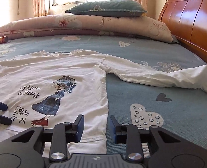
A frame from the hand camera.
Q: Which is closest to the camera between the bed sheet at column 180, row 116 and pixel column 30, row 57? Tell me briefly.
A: The bed sheet at column 180, row 116 is closest.
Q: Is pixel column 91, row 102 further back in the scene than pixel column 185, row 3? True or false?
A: False.
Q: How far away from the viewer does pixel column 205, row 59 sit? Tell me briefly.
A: The depth is 24.5 in.
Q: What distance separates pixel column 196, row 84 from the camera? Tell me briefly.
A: Somewhere near 12.6 in.
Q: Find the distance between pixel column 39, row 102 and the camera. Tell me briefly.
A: Around 10.9 in.
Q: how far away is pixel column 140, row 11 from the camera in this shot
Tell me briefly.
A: Somewhere near 35.8 in.
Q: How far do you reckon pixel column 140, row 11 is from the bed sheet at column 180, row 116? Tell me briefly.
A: Around 37.0 in, point to point.
